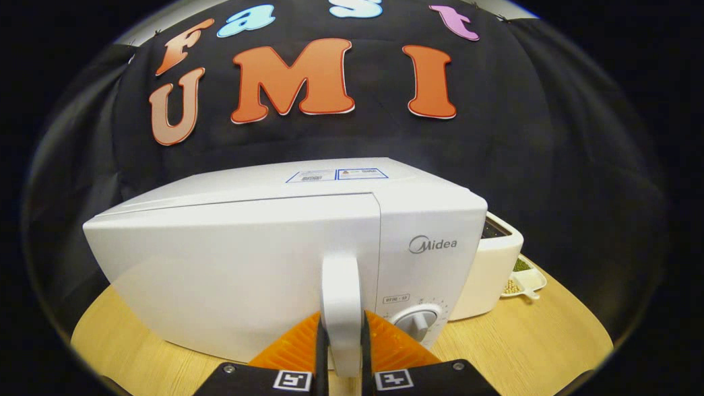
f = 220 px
How far is the white vertical handle @ (341, 297) from where the picture was taken? Answer: Looks like 10.1cm.
What depth would a depth sensor at the camera report for the surface at (196, 250)? Answer: 11.9cm.
the camera and the small white tray @ (523, 279) less than 20cm apart? Answer yes or no. Answer: No.
So how far away from us is the white microwave @ (228, 269) in this picture? Answer: Its depth is about 12.4cm.
Figure out whether the white appliance @ (496, 262) or the surface at (196, 248) is nearer the camera. Answer: That's the surface at (196, 248).
